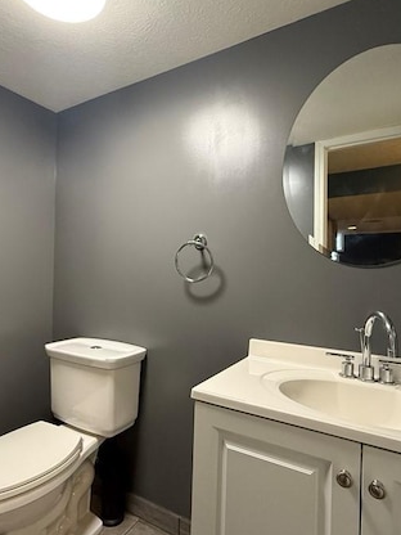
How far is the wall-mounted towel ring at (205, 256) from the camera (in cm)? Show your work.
Edge pixels: (197, 233), (196, 283)
Physical size: about 22.6 cm
Apparent size = sqrt((197 - 196)^2 + (283 - 233)^2) = 50 px
Focal length: about 310 px
Distance = focal length * physical size / apparent size = 310 * 22.6 / 50 = 140.1 cm
